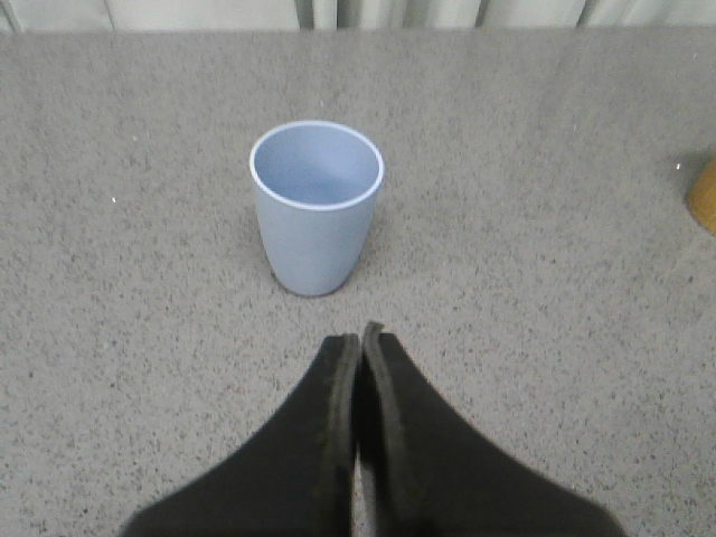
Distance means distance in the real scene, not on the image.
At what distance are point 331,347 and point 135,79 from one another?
49.6 centimetres

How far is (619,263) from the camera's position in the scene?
1.426 feet

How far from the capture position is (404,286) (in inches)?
15.71

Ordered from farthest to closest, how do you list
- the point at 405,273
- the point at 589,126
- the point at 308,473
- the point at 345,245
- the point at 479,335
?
the point at 589,126, the point at 405,273, the point at 479,335, the point at 345,245, the point at 308,473

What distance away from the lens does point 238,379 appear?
34.1cm

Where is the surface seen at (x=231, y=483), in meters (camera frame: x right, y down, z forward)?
(-0.015, 0.029, 0.066)

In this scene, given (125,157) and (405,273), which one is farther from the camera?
(125,157)

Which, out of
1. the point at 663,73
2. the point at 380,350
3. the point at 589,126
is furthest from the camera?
the point at 663,73

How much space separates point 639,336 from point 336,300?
0.216 metres

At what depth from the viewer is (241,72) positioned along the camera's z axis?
553mm

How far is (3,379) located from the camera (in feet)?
1.071

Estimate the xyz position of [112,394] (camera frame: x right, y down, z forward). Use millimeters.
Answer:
(-146, 89, 327)

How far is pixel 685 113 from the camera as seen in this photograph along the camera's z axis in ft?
1.913

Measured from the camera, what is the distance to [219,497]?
2.48 inches

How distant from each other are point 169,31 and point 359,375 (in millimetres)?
575

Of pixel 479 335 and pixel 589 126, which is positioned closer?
pixel 479 335

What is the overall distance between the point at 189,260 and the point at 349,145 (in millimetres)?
146

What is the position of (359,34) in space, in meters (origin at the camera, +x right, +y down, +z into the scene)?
(0.001, -0.238, 0.626)

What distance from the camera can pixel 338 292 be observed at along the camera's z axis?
39.1cm

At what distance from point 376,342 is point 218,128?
1.381 ft

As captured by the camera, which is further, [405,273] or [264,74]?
[264,74]

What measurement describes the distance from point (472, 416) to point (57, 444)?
239 millimetres

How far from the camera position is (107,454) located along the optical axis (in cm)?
30.5
